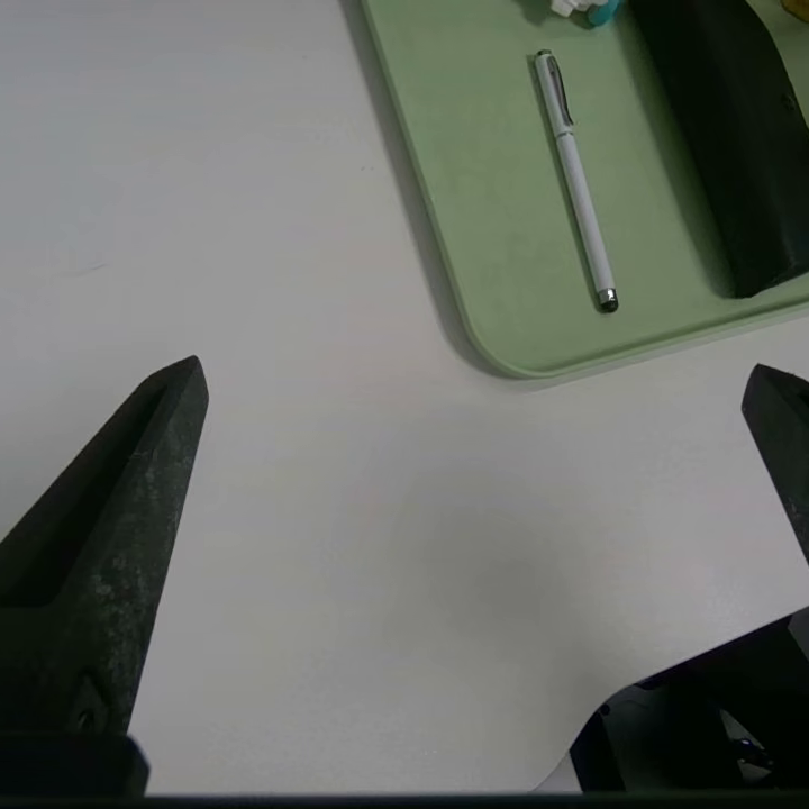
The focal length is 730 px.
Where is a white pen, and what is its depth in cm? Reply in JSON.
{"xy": [551, 82], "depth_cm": 36.4}
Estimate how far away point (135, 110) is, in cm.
31.2
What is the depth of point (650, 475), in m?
0.345
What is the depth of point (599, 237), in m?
0.352
